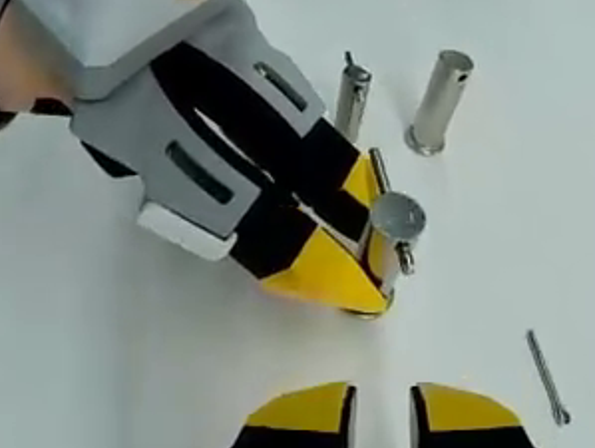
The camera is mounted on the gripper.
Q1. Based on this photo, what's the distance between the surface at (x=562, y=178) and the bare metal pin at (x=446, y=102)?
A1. About 10.7 centimeters, straight-line.

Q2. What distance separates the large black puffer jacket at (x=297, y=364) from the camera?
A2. There isn't a large black puffer jacket in this view.

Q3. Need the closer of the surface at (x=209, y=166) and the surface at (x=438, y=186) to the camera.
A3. Looks like the surface at (x=209, y=166).

